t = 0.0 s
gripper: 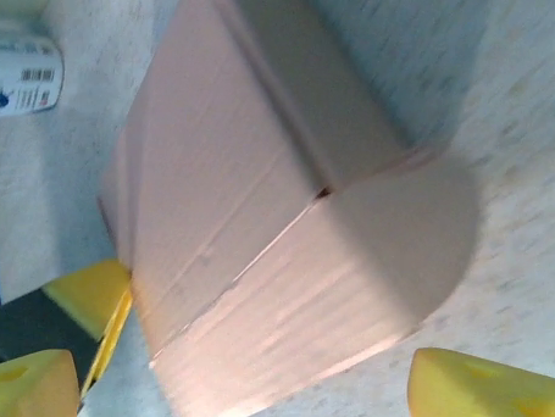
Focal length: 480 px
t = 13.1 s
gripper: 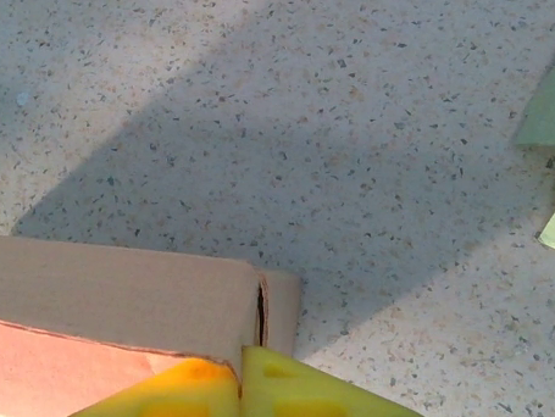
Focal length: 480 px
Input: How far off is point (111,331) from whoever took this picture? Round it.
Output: ~0.09m
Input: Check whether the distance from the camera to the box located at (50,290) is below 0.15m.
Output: Yes
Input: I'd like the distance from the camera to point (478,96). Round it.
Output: ~0.22m
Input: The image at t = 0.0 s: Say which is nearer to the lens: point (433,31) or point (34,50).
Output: Point (433,31)
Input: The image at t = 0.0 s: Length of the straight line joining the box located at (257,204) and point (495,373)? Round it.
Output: ~0.08m
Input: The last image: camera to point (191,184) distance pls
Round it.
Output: ~0.22m
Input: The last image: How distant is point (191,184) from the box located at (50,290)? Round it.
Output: ~0.12m
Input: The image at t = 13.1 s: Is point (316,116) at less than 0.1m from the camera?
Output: No
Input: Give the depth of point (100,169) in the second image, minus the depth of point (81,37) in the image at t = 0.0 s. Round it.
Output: -0.11m
